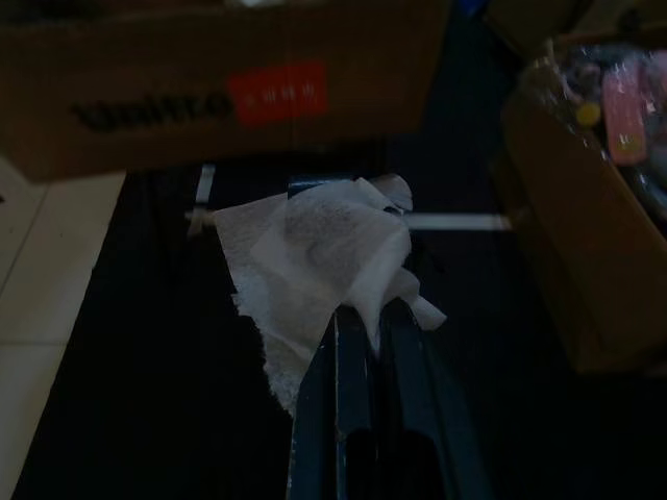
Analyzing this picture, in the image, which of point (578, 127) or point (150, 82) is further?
point (578, 127)

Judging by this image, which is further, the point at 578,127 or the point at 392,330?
the point at 578,127

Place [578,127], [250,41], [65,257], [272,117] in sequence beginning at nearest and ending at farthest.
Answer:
[250,41] < [272,117] < [578,127] < [65,257]

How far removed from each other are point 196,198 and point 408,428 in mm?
931

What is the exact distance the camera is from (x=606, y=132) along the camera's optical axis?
546mm

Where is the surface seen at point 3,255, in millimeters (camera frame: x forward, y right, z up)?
(883, -693, -23)

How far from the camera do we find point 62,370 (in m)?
0.75

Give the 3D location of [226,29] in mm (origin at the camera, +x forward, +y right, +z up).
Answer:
(335, -85, 172)

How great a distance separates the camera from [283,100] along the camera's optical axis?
410 mm

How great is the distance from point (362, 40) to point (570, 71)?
1.213 ft

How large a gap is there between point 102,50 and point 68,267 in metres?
0.67

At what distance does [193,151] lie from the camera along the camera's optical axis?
0.45m

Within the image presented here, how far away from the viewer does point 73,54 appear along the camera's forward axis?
32.8 centimetres

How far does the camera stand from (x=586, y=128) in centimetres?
56.4

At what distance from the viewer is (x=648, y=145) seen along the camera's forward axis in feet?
1.74

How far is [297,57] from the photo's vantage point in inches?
14.64

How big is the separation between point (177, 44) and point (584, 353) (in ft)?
2.30

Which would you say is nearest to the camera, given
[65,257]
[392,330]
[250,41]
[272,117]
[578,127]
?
[392,330]

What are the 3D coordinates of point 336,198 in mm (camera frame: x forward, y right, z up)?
(124, 1, 14)

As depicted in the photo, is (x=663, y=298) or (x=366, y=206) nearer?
(x=366, y=206)

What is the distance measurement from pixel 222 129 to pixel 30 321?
654mm

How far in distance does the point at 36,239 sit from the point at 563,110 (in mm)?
1023

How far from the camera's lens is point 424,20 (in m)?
0.37
